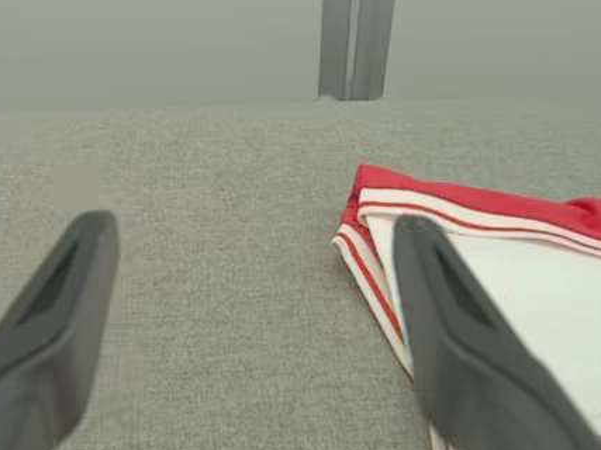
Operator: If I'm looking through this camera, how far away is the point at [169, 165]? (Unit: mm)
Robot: 394 millimetres
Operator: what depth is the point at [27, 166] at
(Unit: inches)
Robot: 15.3 inches
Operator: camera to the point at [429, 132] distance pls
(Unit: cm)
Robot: 44.4 centimetres
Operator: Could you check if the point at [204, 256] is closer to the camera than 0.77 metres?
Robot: yes
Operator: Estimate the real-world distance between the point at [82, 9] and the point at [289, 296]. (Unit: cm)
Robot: 55.5 centimetres
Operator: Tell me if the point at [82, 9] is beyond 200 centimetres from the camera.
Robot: no
